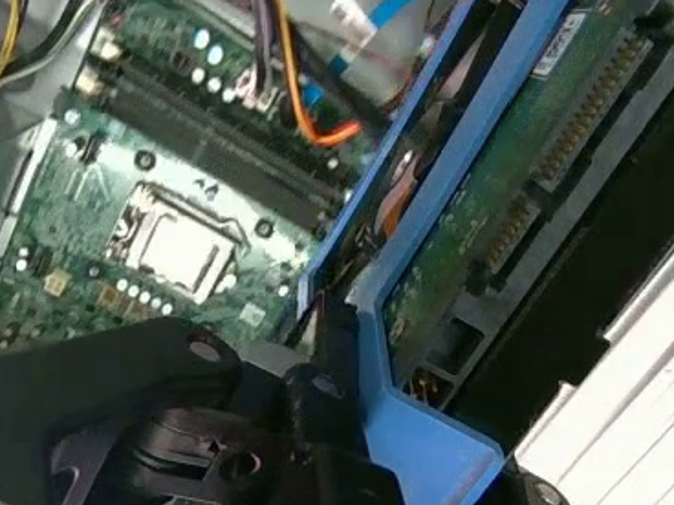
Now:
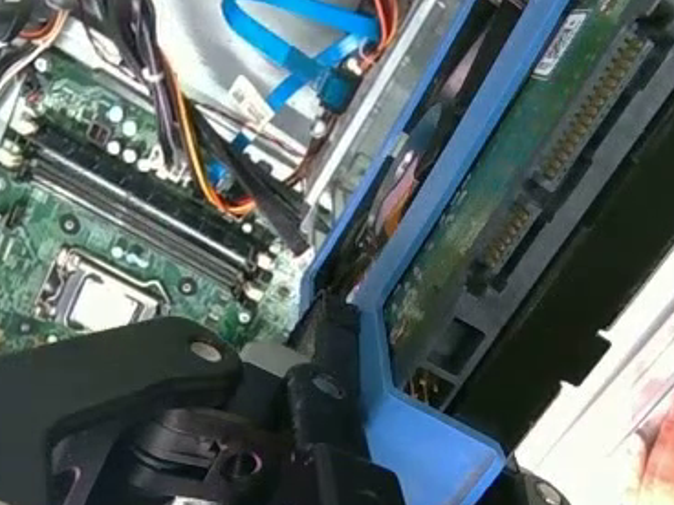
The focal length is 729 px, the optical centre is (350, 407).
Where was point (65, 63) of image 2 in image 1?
out of view
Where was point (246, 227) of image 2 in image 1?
[332, 163]
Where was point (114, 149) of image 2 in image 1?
[198, 77]
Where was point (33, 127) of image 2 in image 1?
[117, 51]
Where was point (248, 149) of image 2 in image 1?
[344, 72]
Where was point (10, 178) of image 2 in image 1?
[87, 109]
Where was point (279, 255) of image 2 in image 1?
hidden
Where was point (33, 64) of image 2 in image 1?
out of view
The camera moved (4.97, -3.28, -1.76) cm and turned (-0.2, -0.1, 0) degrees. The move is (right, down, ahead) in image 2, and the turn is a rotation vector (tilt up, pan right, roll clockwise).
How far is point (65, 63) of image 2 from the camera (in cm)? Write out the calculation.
Match in image 1: out of view, so can't triangulate
Depth by eye: about 37.8 cm
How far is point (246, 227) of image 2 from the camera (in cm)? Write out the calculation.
Match in image 1: (332, 163)
Lens distortion: small
Corrected for the turn = (332, 163) rotated by (0.2, 0.1, 0) degrees = (333, 160)
Shift in x = 333 - 246 = 87 px
Pixels from centre = 333 - 350 = -17 px
Depth = (focal length * move right - pixels from centre * move ahead) / shift = (729 * 4.97 - (-17) * (-1.76)) / 87 = (3623.13 - 29.92) / 87 = 3593.21 / 87 = 41.3 cm
